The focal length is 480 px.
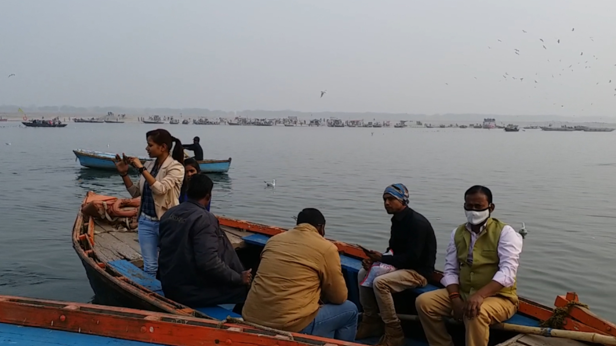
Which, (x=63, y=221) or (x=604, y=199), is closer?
(x=63, y=221)

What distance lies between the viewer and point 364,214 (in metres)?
15.7

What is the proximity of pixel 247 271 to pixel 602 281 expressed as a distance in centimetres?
844

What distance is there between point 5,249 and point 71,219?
364cm

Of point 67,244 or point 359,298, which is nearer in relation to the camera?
point 359,298

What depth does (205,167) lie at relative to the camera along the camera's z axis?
80.7ft

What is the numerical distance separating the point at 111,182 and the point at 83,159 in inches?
132

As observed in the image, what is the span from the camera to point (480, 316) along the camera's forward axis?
383cm

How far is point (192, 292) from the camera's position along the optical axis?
4.54 meters

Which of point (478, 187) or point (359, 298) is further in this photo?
point (359, 298)

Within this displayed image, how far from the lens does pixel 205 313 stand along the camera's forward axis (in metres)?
4.50

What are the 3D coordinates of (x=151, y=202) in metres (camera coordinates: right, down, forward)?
(-1.79, 0.34, 5.51)

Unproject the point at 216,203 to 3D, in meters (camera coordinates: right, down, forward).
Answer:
(-3.49, 1.16, 18.23)

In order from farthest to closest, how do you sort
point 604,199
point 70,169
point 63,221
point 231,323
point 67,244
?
point 70,169
point 604,199
point 63,221
point 67,244
point 231,323

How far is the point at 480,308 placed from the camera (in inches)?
152

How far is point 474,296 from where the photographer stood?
3.92 meters

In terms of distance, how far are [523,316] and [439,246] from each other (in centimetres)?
775

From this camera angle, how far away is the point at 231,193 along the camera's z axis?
20.8 m

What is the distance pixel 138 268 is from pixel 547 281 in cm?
793

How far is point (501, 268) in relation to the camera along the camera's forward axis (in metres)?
3.97

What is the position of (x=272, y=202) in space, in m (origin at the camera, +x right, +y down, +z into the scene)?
(-1.35, 1.14, 18.47)

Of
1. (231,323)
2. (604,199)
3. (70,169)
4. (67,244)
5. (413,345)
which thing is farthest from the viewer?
(70,169)

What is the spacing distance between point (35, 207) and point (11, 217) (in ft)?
6.21
